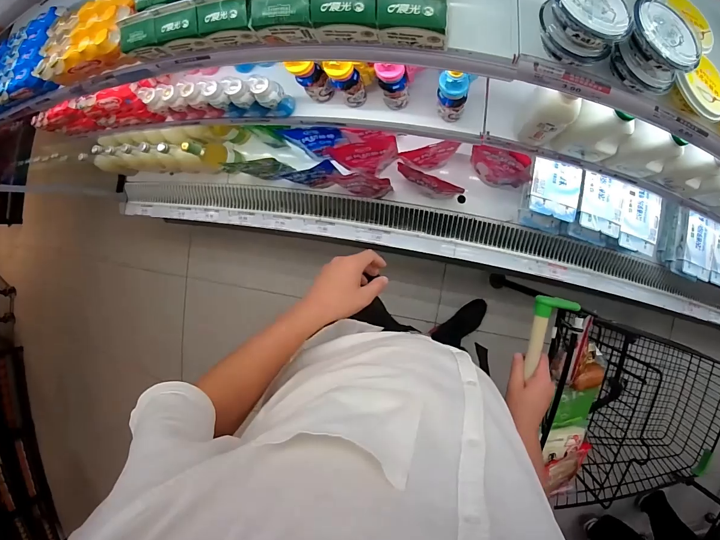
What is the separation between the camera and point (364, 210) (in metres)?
1.113

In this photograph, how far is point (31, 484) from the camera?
2382mm

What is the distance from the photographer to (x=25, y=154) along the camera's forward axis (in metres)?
1.914

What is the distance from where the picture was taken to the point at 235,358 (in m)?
0.462

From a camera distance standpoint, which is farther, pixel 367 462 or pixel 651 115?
pixel 651 115

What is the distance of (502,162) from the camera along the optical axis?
898mm

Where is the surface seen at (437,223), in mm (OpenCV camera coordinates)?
(227, -139, 1075)

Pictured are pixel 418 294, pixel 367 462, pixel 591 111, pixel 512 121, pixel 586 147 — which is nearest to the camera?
pixel 367 462

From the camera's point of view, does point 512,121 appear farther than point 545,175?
No

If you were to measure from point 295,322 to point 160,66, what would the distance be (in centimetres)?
44.9

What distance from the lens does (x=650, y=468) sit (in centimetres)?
75.7

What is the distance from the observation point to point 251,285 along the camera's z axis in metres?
1.653

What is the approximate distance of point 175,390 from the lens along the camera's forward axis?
312 mm

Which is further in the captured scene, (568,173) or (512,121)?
(568,173)

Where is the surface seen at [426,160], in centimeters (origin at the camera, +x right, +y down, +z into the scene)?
(17.8, -29.3, 95.6)

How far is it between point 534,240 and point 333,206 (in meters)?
0.635

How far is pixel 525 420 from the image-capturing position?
0.524 m

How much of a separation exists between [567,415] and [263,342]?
30.03 inches

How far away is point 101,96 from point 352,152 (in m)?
0.663

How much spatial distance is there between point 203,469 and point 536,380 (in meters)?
0.536

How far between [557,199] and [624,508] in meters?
1.870

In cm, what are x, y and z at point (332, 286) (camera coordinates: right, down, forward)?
(-4.0, 2.4, 53.5)

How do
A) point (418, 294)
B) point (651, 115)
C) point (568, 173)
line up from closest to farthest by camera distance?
point (651, 115), point (568, 173), point (418, 294)
